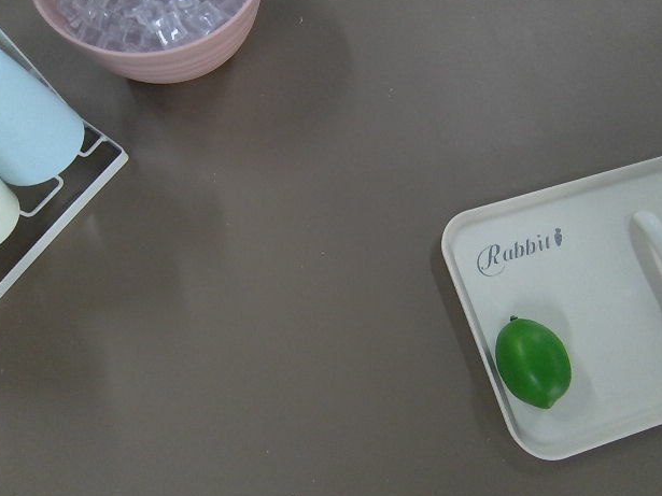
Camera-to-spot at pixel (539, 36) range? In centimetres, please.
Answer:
About 52.5 cm.
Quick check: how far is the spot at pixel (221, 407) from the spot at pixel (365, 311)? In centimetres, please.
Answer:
About 14.6 cm.
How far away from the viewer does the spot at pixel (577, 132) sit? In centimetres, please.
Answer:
About 49.5 cm.
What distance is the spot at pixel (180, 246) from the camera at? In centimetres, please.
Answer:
About 45.1 cm.
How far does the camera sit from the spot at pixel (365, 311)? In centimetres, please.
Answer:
About 43.9 cm.
